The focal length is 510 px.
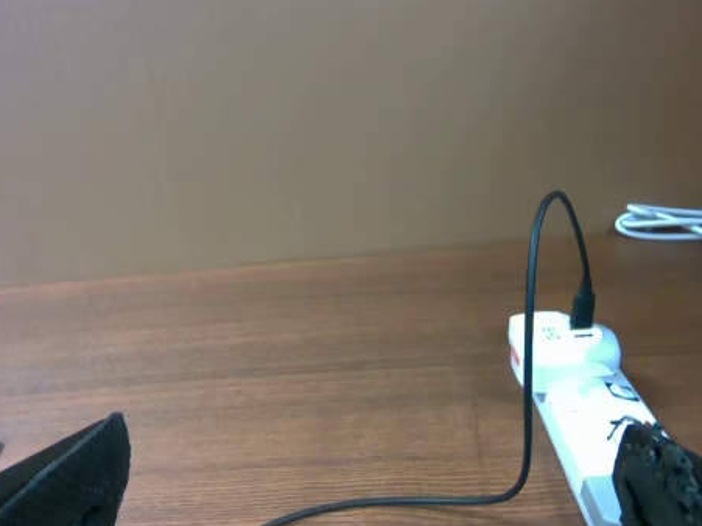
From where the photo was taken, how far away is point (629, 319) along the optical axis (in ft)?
1.464

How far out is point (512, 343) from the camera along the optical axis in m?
0.410

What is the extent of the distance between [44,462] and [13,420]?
41.8 cm

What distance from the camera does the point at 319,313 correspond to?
0.517 m

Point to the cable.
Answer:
[528,405]

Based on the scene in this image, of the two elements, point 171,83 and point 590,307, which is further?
point 171,83

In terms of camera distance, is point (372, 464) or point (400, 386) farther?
point (400, 386)

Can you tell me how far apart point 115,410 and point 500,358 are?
0.316 m

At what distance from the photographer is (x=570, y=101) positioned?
559 mm

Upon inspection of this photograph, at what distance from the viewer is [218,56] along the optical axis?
0.541m

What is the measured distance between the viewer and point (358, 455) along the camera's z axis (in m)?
0.339

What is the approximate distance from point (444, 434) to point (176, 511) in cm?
17.8

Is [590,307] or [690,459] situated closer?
[690,459]

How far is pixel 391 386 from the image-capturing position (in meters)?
0.400

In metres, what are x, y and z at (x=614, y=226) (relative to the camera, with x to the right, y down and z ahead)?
(0.333, -0.046, 0.622)

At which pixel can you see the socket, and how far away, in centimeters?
(581, 394), 32.8 centimeters

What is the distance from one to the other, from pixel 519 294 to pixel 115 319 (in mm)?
426

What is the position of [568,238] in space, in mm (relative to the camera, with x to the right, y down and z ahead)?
(272, -30, 616)

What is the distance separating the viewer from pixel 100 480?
87mm
